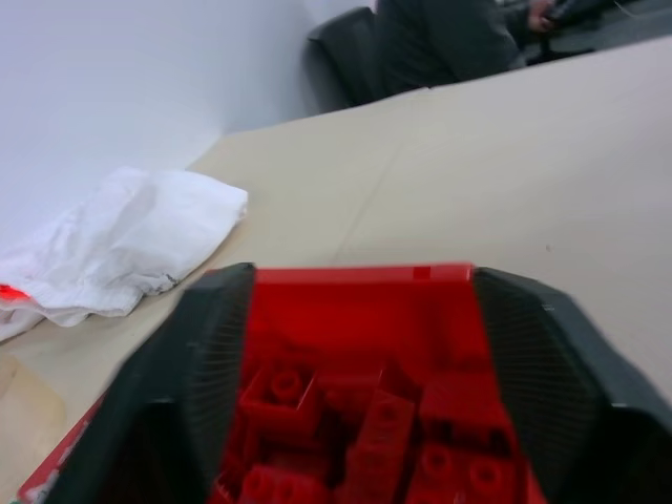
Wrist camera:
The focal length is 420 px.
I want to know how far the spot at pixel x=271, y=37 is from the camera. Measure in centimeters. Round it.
83 cm

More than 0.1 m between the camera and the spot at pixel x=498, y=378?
nope

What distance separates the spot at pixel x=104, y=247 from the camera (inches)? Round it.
17 in

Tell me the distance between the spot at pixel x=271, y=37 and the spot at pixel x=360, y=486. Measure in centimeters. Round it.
87 cm

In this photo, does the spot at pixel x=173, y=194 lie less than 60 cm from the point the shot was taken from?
yep

